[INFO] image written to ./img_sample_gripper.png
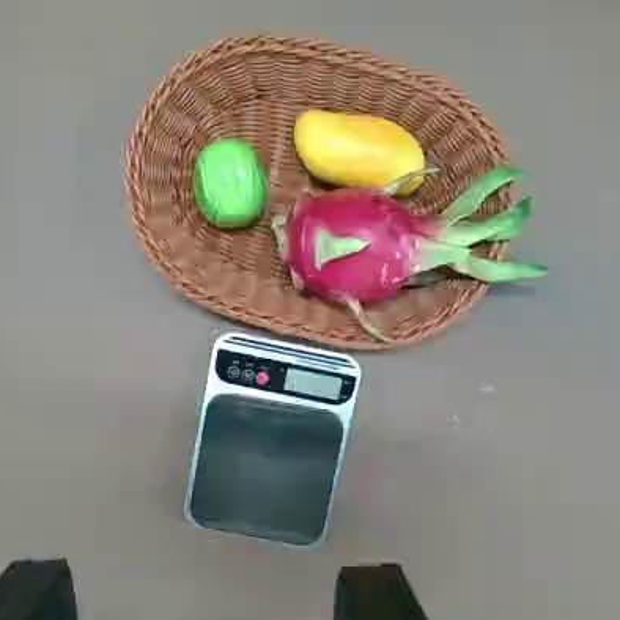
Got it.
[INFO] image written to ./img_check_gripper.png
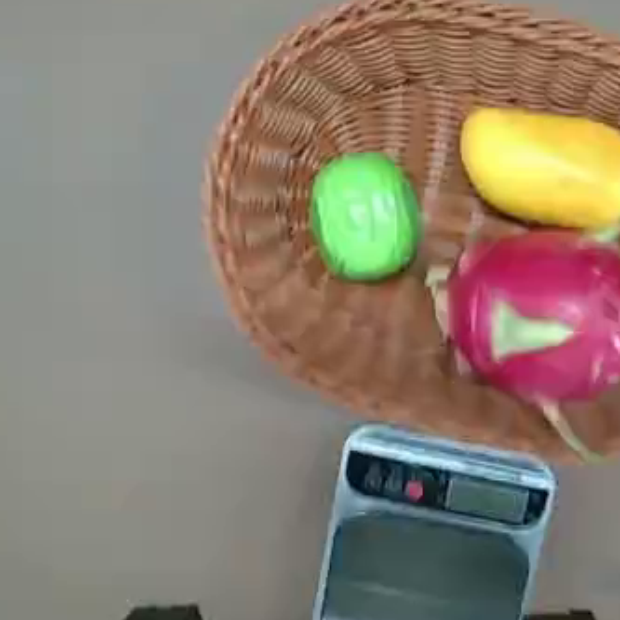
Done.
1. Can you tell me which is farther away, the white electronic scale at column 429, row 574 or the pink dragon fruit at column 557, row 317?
The white electronic scale.
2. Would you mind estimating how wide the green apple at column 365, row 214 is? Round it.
Around 7cm.
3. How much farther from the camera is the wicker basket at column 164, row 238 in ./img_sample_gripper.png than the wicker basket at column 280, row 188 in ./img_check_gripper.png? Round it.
11cm.
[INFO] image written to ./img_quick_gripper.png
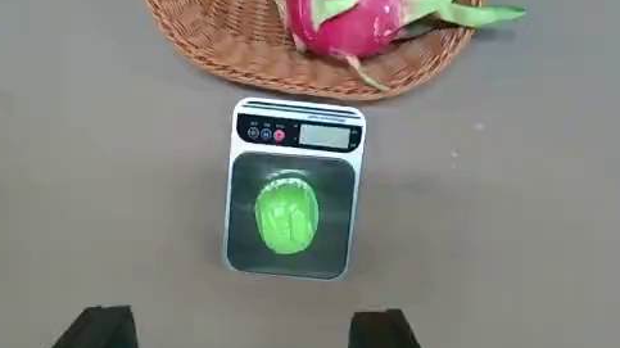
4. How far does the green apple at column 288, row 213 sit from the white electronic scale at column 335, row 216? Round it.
Around 9cm.
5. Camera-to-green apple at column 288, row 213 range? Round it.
Around 49cm.
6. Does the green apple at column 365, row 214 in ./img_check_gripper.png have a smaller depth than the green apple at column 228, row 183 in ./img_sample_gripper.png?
Yes.
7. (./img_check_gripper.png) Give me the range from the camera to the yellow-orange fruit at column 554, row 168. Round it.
Around 41cm.
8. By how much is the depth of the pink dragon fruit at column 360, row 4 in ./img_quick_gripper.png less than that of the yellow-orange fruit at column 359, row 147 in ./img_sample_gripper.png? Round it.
10cm.
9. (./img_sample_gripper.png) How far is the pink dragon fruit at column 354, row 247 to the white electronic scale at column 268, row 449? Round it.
Around 23cm.
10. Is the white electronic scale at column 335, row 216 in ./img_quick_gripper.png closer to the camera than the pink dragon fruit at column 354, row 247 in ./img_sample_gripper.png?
No.
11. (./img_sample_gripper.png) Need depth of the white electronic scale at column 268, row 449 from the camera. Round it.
Around 61cm.
